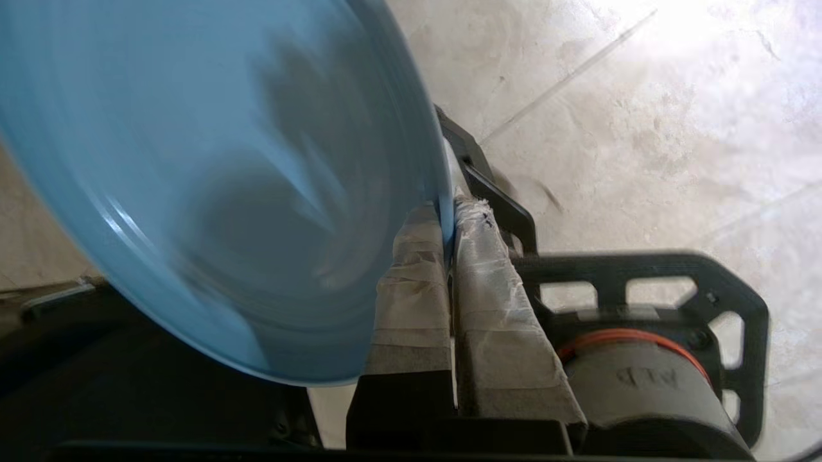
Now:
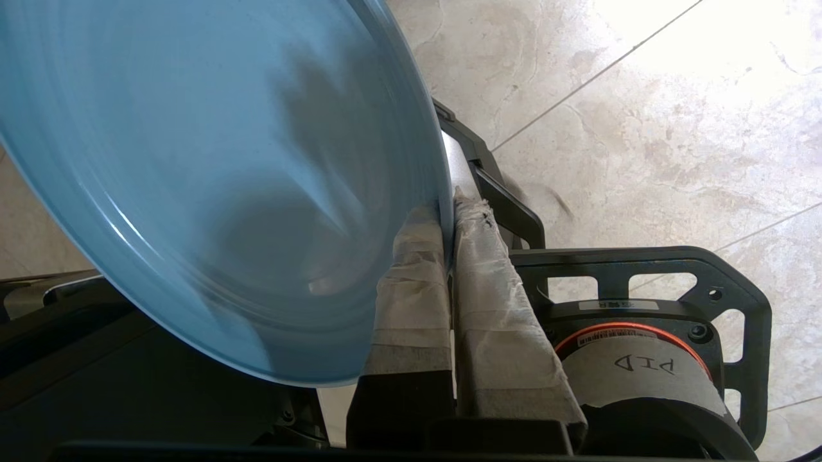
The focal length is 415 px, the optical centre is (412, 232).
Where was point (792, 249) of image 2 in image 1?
[776, 235]
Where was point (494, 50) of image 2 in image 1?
[480, 41]
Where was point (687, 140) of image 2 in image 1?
[675, 129]
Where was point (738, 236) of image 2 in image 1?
[724, 223]
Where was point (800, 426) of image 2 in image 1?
[783, 405]
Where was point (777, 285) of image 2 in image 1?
[761, 270]
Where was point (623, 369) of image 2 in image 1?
[625, 382]
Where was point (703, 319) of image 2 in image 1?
[701, 325]
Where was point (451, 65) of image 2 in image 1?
[437, 57]
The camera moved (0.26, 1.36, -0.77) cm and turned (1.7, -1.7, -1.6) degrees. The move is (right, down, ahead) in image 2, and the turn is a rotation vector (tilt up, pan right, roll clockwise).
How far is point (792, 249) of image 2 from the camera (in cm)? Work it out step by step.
In image 1: (776, 235)
Lens distortion: small
Without the rotation = (776, 235) rotated by (-1.7, 1.7, 1.6) degrees = (798, 258)
Disparity in y = 258 - 249 = 9 px, too small to triangulate
Depth by eye ≈ 60.1 cm
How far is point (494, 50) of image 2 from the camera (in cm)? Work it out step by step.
In image 1: (480, 41)
Lens distortion: small
Without the rotation = (480, 41) rotated by (-1.7, 1.7, 1.6) degrees = (497, 57)
Disparity in y = 57 - 50 = 7 px, too small to triangulate
Depth by eye ≈ 59.6 cm
